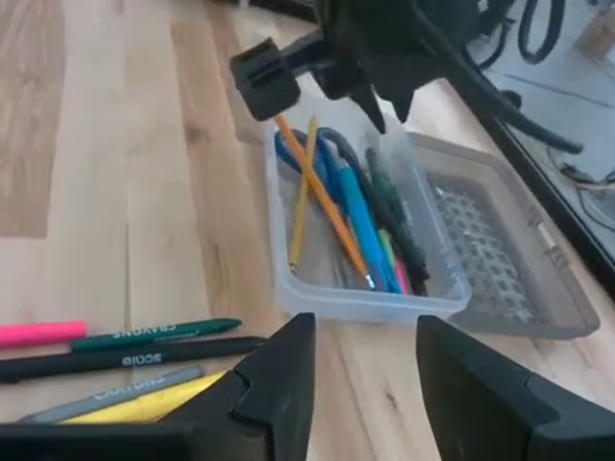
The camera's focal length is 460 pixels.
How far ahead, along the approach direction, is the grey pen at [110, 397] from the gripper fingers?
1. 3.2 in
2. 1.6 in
1
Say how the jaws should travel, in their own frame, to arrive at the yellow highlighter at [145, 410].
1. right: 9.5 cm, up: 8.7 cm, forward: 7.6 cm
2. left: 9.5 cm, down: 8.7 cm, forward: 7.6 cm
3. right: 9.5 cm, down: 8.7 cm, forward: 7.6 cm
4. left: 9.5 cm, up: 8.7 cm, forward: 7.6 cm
2
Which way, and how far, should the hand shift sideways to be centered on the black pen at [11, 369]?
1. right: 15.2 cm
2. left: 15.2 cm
2
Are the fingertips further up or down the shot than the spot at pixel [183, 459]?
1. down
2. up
2
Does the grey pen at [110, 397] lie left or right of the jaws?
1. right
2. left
2
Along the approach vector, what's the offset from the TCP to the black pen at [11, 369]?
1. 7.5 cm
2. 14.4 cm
1
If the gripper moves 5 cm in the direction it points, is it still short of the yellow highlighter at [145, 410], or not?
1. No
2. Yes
2
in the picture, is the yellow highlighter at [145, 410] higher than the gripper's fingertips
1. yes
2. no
2
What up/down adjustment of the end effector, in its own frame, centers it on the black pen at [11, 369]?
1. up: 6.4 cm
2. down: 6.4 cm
2
